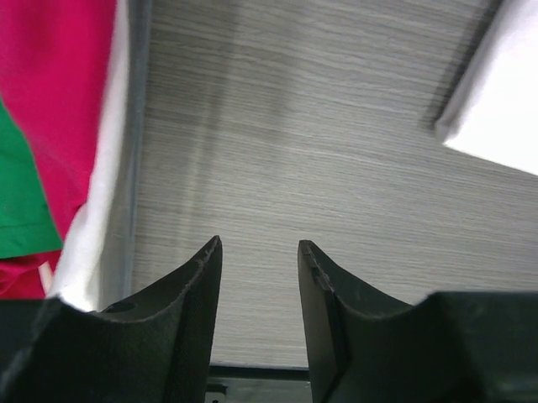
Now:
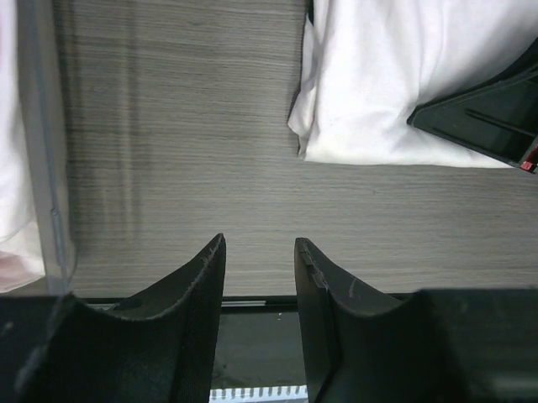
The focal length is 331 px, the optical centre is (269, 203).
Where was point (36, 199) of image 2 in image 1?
hidden
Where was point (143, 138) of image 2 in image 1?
[206, 220]
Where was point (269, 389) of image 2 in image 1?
out of view
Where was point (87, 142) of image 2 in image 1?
[142, 218]
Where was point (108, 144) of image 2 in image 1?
[165, 222]
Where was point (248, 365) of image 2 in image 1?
out of view
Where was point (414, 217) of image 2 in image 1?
hidden
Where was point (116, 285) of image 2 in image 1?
hidden
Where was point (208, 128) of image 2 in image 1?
[280, 217]
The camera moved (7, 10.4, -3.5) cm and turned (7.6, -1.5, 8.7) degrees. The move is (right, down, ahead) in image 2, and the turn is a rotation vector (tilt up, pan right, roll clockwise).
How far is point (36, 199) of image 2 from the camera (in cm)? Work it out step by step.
In image 1: hidden, so can't triangulate
Depth by eye ~ 19.4 cm
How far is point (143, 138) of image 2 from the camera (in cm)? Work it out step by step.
In image 1: (206, 220)
Lens distortion: small
Corrected for the turn = (206, 220) rotated by (-7.6, 1.5, -8.7) degrees = (221, 273)
Shift in y = 273 - 138 = 135 px
Pixels from centre = 273 - 203 = 70 px
Depth = (focal length * move down - pixels from centre * move ahead) / shift = (331 * 10.4 - 70 * (-3.5)) / 135 = (3442.4 - (-245)) / 135 = 3687.4 / 135 = 27.3 cm
